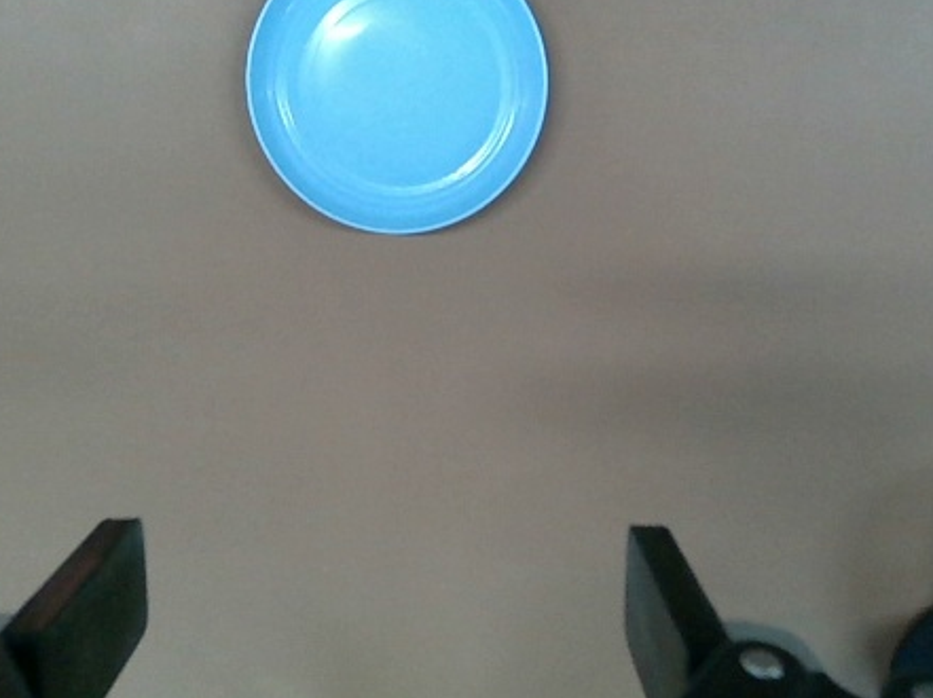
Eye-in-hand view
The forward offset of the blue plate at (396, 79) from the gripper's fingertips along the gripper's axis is 16.3 in.
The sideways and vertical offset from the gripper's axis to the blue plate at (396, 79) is 0.8 in to the left and 5.0 in up.
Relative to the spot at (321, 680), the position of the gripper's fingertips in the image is higher.
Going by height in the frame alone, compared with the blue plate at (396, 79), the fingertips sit lower.
